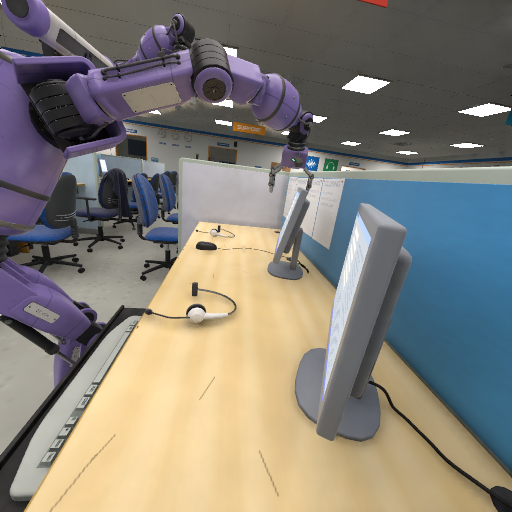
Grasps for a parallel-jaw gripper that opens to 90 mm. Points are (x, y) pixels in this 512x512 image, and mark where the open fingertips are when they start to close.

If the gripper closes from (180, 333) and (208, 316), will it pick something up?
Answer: No

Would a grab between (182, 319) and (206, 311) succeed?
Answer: Yes

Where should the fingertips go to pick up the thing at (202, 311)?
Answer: [[191, 324], [209, 311]]

